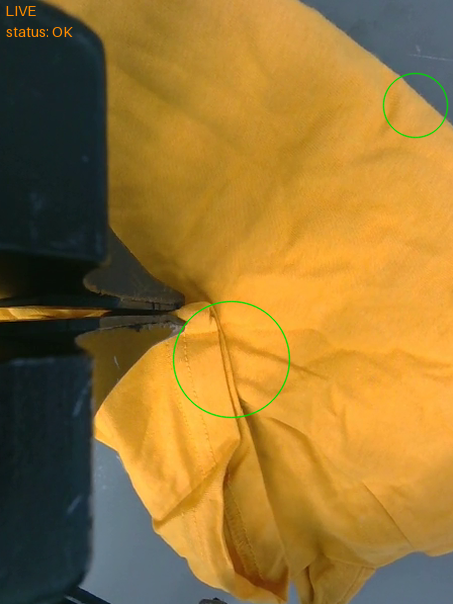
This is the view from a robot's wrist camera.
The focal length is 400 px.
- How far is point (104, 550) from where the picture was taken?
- 21.2 centimetres
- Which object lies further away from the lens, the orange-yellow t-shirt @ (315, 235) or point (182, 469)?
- point (182, 469)
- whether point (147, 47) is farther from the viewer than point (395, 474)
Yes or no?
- no
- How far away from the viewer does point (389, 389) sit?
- 14.9 centimetres
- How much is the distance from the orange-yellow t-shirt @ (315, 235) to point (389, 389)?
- 6.6 centimetres
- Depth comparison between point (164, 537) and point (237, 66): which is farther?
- point (164, 537)
